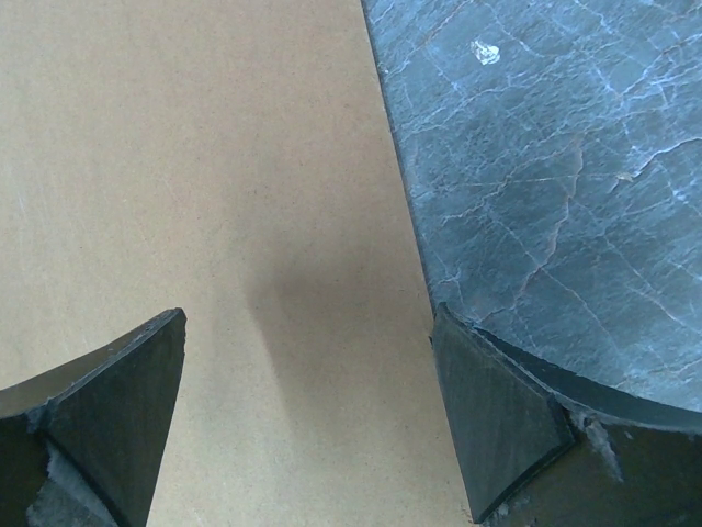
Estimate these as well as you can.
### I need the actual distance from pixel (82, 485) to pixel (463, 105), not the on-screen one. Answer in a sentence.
The 3D distance between pixel (82, 485) and pixel (463, 105) comes to 14.6 cm.

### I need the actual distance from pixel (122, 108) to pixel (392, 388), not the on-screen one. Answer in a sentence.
The 3D distance between pixel (122, 108) and pixel (392, 388) comes to 15.5 cm.

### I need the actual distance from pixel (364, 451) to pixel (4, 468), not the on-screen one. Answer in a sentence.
The 3D distance between pixel (364, 451) and pixel (4, 468) comes to 12.2 cm.

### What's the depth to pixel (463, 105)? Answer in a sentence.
Looking through the camera, pixel (463, 105) is about 15.7 cm away.

